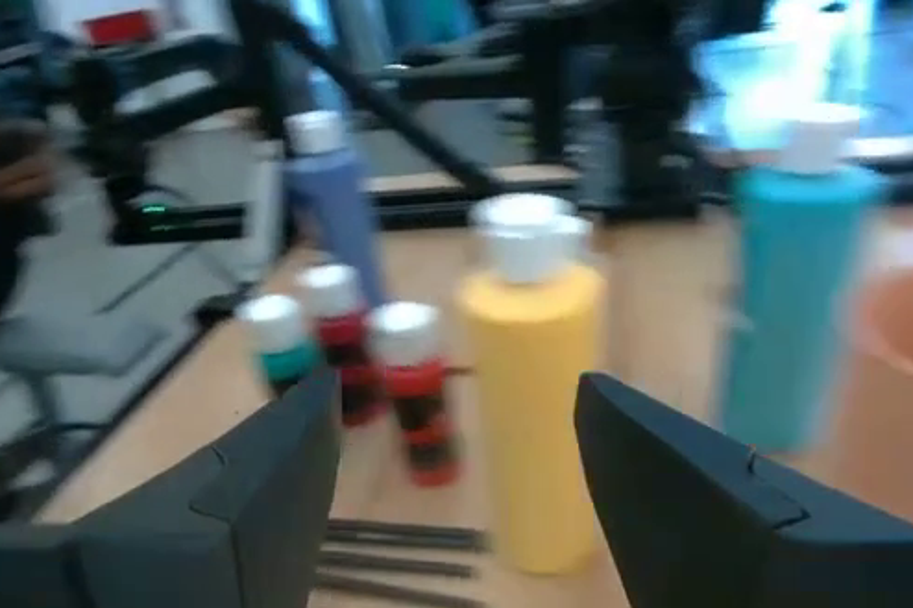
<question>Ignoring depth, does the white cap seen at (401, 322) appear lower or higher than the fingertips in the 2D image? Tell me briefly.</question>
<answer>The white cap seen at (401, 322) is higher in the 2D image.</answer>
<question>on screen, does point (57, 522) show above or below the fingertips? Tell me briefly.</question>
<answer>Point (57, 522) appears below the fingertips in the 2D image.</answer>
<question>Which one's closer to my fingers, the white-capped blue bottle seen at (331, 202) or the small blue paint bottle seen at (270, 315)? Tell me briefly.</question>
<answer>The small blue paint bottle is nearer.</answer>
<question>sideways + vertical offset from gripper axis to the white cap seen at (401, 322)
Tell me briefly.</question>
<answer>Shift 1.5cm left and 3.7cm down.</answer>
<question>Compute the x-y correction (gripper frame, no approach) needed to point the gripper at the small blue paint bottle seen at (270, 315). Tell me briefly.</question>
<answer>Move the gripper 8.3cm left and 4.3cm down.</answer>
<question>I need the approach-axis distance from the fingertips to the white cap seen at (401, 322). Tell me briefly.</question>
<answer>16.9cm ahead.</answer>
